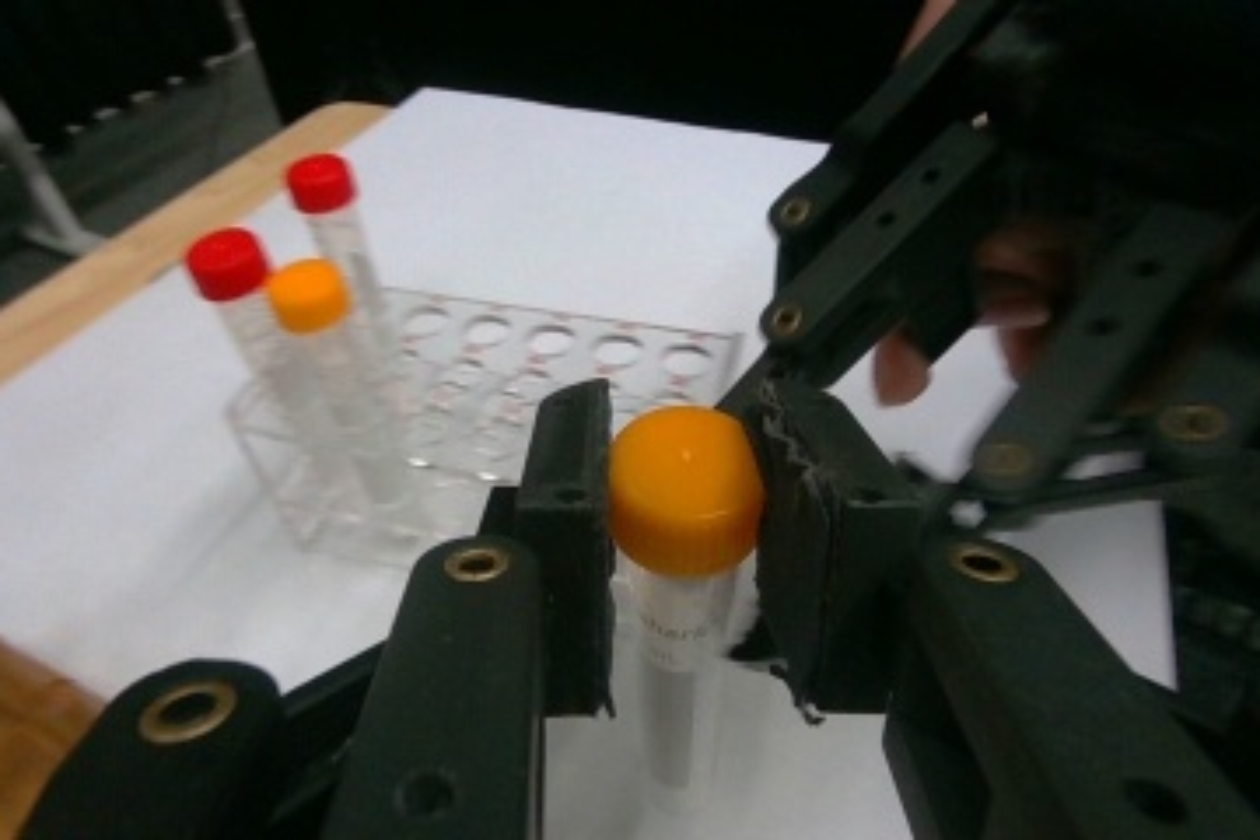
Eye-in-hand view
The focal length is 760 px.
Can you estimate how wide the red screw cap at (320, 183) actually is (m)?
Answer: 0.019 m.
